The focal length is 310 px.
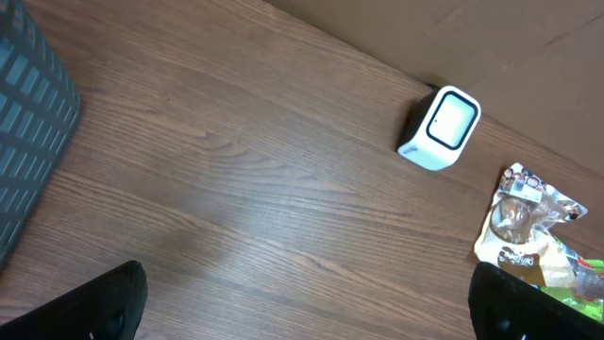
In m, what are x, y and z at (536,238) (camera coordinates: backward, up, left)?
(-0.548, -0.121, -0.421)

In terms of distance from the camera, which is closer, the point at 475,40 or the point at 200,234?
the point at 200,234

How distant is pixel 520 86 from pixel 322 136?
0.360m

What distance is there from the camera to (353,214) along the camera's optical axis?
0.512 metres

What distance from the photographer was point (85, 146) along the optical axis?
1.353 ft

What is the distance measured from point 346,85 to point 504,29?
246mm

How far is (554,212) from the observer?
1.854ft

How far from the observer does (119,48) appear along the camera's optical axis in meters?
0.445

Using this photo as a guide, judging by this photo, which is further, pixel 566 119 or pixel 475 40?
pixel 566 119

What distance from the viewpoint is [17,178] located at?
30.4cm

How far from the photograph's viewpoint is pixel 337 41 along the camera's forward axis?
0.557 m

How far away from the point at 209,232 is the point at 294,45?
1.118 ft

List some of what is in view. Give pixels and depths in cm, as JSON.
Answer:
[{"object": "dark slatted bin", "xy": [28, 124], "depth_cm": 28.5}]

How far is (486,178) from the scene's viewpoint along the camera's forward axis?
1.997 ft

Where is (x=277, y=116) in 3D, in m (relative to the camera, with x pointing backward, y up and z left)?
(-0.500, 0.089, 0.042)

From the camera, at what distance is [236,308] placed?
43.7cm

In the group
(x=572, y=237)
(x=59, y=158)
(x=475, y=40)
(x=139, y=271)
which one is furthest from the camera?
(x=572, y=237)

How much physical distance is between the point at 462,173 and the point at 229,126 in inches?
17.58
